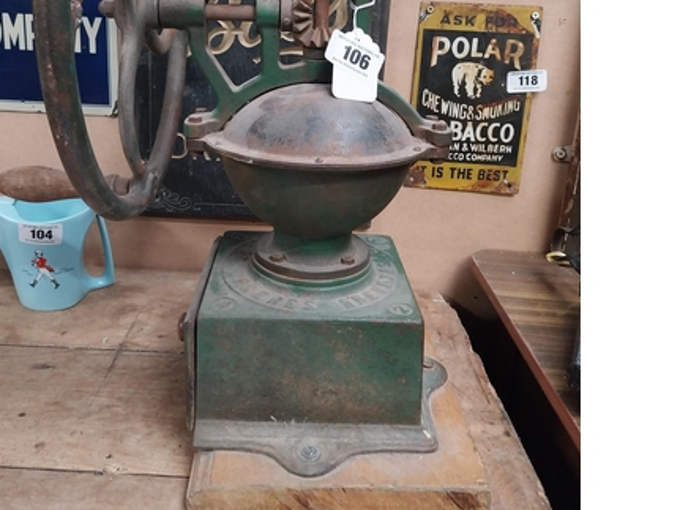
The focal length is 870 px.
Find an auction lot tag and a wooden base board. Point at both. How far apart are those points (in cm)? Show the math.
Auction lot tag: pixel (354, 65), depth: about 70.4 cm
Wooden base board: pixel (351, 480), depth: about 67.7 cm
Gap across the image: about 32.6 cm
Depth gap = 70.4 - 67.7 = 2.7 cm
Total distance = sqrt(gap across the image^2 + depth gap^2) = sqrt(32.6^2 + 2.7^2) = 32.7 cm
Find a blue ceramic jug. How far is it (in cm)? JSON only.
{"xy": [49, 250], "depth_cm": 91.9}
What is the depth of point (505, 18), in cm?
95.2
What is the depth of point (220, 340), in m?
0.702
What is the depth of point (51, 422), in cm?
76.3
